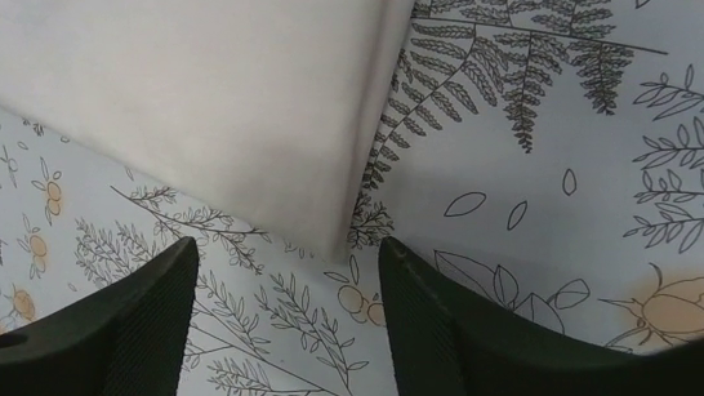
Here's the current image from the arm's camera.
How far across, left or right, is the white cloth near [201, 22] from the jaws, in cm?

Left by 3 centimetres.

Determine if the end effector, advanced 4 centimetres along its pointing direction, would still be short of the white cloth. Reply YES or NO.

YES.

